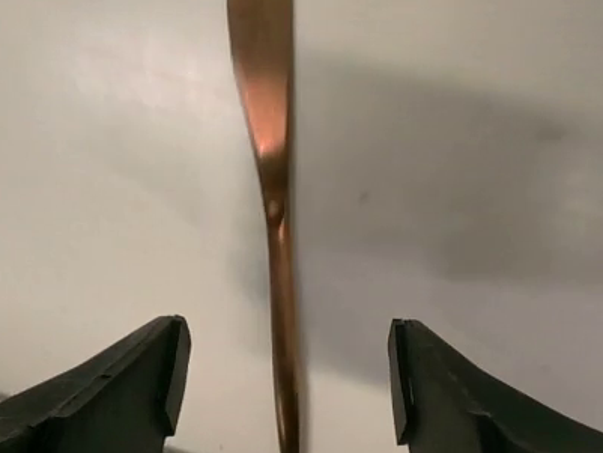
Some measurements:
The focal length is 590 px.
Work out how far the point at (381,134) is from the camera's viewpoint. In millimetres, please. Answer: approximately 142 mm
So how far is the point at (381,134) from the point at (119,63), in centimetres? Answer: approximately 6.7 cm
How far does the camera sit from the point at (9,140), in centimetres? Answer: approximately 16.7 cm
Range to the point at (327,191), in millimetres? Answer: approximately 154 mm
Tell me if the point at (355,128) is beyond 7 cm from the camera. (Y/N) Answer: Y
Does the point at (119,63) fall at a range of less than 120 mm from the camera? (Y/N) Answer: N
